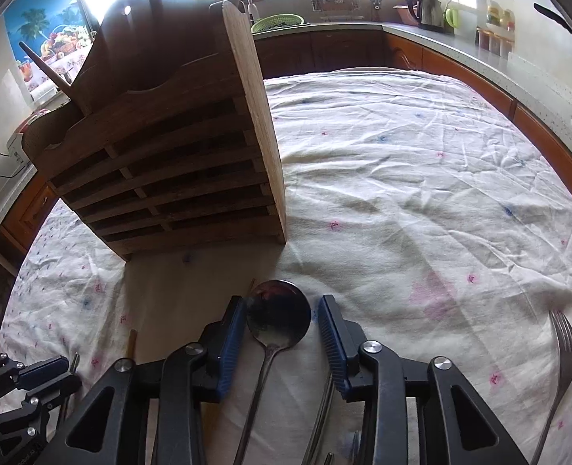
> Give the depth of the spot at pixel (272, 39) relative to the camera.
about 90.1 centimetres
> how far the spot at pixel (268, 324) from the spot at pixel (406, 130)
about 22.5 centimetres
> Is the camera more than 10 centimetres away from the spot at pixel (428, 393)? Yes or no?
no
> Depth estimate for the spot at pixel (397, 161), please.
about 18.5 centimetres
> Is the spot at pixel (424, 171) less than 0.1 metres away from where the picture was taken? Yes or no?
no
